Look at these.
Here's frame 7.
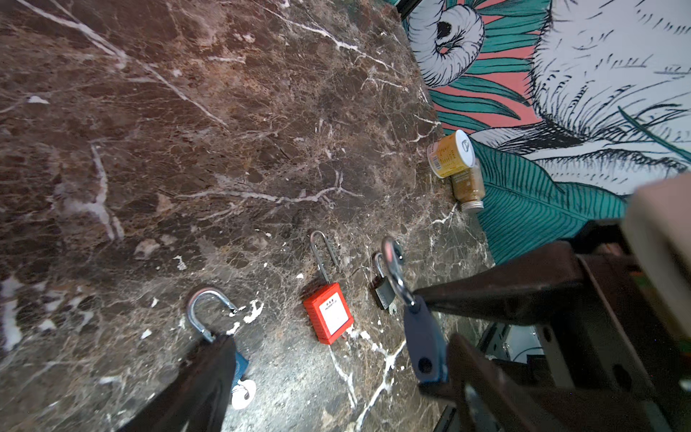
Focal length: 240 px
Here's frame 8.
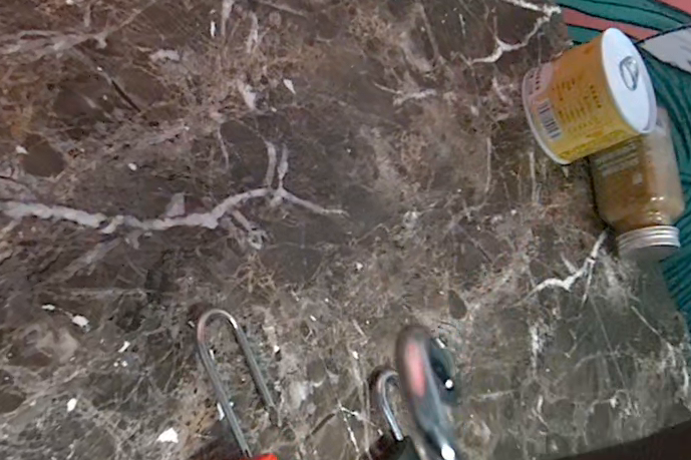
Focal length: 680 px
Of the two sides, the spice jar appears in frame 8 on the right.
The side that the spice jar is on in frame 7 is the right.
